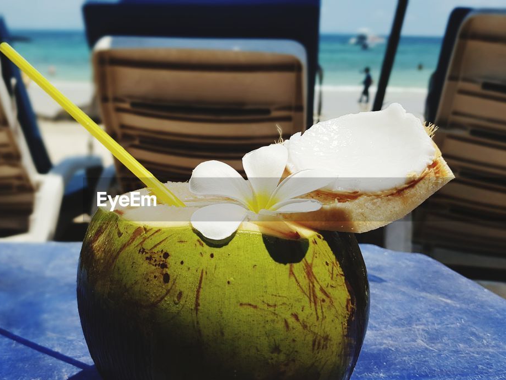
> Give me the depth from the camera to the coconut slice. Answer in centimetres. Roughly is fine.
37 cm
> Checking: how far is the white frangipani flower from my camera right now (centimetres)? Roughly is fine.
38 cm
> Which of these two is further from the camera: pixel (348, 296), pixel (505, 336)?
Pixel (505, 336)
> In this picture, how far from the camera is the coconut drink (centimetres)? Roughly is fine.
35 cm
